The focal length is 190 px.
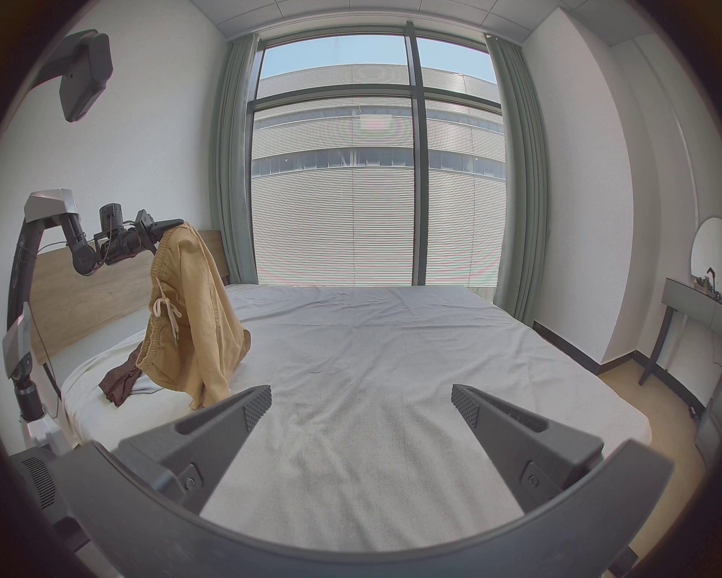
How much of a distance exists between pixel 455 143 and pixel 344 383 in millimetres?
1784

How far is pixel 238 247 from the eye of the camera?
55.68 inches

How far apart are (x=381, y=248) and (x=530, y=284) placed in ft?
4.256

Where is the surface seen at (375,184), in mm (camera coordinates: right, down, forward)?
(124, -834, 1429)

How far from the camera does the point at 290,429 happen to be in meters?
0.349

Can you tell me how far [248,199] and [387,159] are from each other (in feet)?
3.916

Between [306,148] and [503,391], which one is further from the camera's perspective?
[306,148]

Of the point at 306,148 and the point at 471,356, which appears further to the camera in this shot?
the point at 306,148

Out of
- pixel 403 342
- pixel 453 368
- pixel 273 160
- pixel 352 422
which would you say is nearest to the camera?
pixel 352 422

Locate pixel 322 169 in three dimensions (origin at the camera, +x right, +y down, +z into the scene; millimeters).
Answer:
(-301, -962, 1406)

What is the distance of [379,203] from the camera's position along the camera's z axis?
4.812ft

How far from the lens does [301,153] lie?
137.4 centimetres

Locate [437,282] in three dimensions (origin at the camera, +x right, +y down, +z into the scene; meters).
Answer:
(0.621, -0.059, 1.504)

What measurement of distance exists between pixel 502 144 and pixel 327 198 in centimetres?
157.8

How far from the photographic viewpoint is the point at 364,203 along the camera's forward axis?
1.467m

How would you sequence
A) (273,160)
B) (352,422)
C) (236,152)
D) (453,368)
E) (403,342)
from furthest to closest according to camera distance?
(273,160)
(236,152)
(403,342)
(453,368)
(352,422)

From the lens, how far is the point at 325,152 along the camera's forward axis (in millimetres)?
1370

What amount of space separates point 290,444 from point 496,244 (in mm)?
1807

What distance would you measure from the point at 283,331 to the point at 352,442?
55.5cm

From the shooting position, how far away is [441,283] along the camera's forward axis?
4.946ft

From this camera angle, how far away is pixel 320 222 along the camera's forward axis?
1.509 m

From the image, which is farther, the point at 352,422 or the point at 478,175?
the point at 478,175

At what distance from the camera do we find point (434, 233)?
55.70 inches
